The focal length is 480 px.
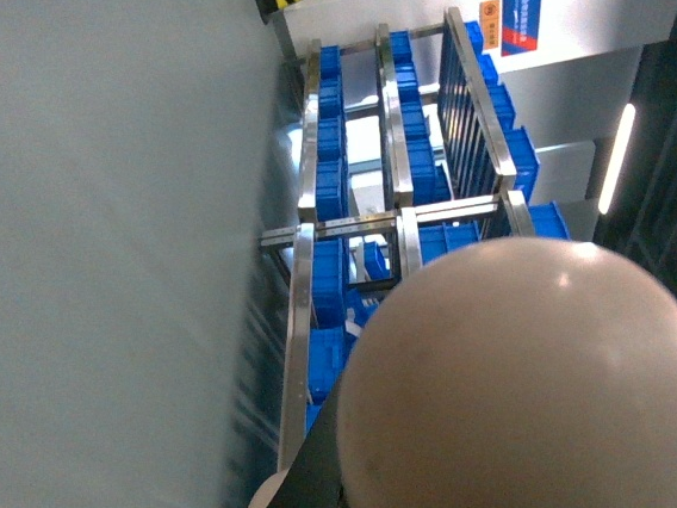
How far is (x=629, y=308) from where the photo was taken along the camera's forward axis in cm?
6.9

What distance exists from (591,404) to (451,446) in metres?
0.020

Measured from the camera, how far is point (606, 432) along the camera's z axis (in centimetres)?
6.1

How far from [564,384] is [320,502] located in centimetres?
4.0

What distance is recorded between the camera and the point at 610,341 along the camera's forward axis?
0.066 metres

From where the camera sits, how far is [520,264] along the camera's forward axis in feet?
0.253

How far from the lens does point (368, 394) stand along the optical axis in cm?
7.6

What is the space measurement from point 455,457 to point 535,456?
0.034ft

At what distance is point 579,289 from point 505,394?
0.021m

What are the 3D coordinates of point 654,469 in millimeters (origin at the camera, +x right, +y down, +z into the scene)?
(40, 28, 59)

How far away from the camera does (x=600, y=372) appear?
0.211 feet

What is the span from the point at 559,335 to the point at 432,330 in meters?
0.018

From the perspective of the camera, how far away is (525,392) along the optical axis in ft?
0.212

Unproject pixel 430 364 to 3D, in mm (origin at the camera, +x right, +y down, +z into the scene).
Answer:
(14, 17, 71)

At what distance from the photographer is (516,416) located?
0.064 m

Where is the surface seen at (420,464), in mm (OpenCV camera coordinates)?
(12, 30, 66)

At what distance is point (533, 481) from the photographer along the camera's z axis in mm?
60

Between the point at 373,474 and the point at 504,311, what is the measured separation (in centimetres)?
3.1
